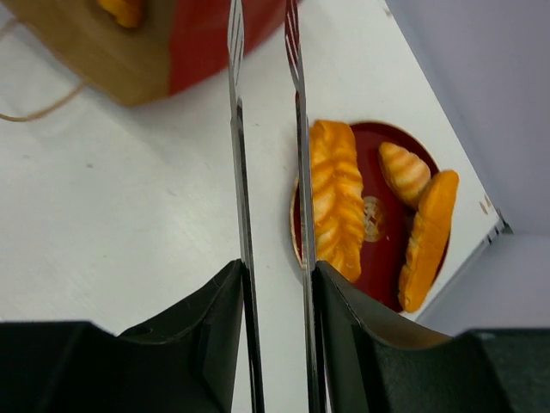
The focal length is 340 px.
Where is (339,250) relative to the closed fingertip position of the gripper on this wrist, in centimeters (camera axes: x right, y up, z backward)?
(7.9, -3.4, -30.3)

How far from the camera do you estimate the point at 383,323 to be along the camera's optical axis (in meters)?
0.08

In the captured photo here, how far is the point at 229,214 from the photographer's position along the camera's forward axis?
442 millimetres

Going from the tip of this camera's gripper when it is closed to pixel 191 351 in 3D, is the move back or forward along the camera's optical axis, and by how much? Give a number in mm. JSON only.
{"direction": "back", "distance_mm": 86}

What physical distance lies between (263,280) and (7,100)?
0.35 m

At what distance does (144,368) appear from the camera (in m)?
0.05

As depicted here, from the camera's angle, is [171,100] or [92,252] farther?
[171,100]

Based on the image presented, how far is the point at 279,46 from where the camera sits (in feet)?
1.59

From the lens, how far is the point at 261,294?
0.45 meters

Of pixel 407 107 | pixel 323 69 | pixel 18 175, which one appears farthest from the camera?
pixel 407 107

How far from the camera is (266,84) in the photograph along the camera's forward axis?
474mm

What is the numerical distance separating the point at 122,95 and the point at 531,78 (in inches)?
22.49

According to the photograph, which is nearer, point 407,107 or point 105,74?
point 105,74

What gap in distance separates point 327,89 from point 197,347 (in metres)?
0.50

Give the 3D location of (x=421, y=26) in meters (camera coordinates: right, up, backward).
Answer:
(0.241, 0.320, -0.577)

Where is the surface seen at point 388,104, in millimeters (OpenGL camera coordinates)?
(177, 179, -561)

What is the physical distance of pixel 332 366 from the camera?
0.349ft

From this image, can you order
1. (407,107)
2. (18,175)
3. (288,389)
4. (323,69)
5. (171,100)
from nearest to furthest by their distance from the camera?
(18,175), (171,100), (288,389), (323,69), (407,107)

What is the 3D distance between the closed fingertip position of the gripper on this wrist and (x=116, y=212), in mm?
305

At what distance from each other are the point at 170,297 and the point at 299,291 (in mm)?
174

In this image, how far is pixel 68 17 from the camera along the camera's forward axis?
36.0 cm

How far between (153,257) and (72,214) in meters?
0.10

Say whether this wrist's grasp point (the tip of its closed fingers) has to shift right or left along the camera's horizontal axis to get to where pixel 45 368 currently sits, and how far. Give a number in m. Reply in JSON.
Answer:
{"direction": "left", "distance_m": 0.021}

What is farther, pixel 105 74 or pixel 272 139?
pixel 272 139

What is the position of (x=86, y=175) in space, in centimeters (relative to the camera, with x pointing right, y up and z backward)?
(-22.0, 4.1, -37.7)

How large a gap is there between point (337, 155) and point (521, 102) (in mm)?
338

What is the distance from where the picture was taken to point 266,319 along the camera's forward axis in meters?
0.45
